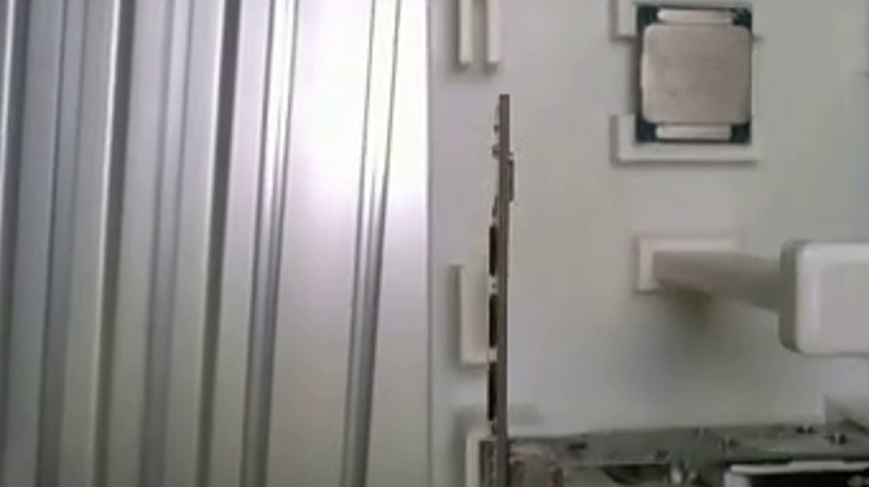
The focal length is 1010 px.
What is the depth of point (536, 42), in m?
0.389
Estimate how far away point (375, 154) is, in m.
0.395
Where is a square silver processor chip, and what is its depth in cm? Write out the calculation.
Location: (694, 49)
Opposite edges: (693, 137), (697, 10)
Size in the image = √((697 − 693)² + (137 − 10)²) = 127 px
Physical size ≈ 4.8 cm
Depth = focal length × physical size / size in the image = 1010 × 4.8 / 127 = 38.2 cm
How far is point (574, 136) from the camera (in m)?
0.390
